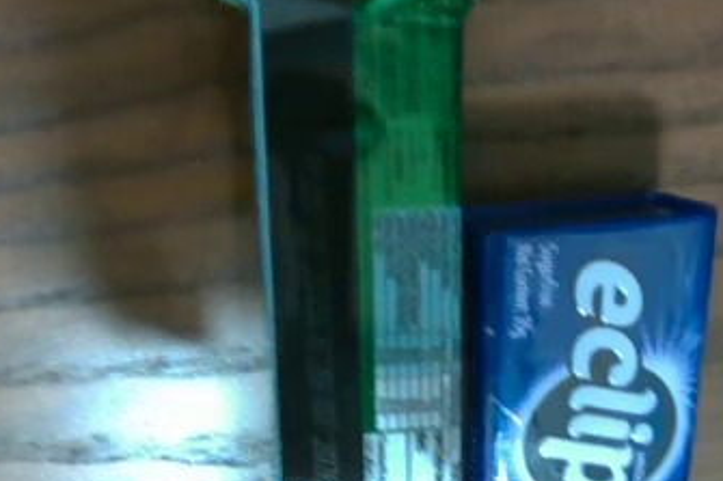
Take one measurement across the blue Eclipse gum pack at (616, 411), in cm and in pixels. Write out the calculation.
True size ≈ 3.8 cm
Endpoints: (472, 411), (694, 412)
Size in pixels = √((694 - 472)² + (412 - 411)²) = 222 px
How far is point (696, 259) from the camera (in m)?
0.108
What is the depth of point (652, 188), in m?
0.125
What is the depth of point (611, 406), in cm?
11.3
